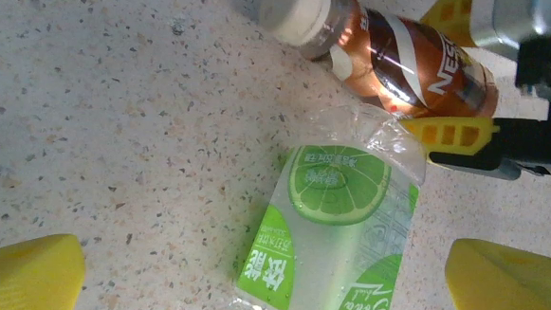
If columns are counted from the image's right edge, is the bottle at 403,66's column number minus the white cap at 295,5's positive or negative?

negative

If this photo were printed on clear film and viewed from the front, would the white cap at 295,5 be on the left or right of the bottle at 403,66?

left

